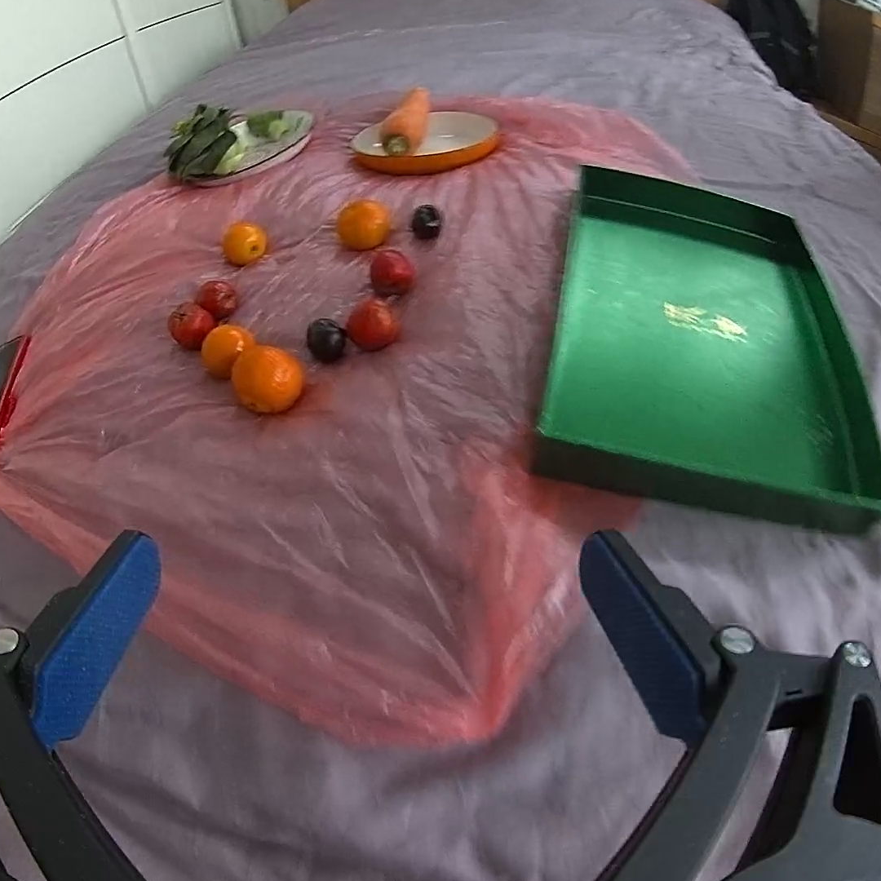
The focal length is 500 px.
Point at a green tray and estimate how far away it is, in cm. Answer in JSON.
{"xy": [703, 379], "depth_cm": 26.1}
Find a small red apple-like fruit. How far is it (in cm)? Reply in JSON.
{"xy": [373, 324], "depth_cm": 31.5}
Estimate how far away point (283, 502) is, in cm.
25.4
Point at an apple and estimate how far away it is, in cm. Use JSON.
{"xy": [391, 268], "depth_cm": 34.4}
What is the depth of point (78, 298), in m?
0.424
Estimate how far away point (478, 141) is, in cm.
50.3
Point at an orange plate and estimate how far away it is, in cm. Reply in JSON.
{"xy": [467, 139], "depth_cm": 52.0}
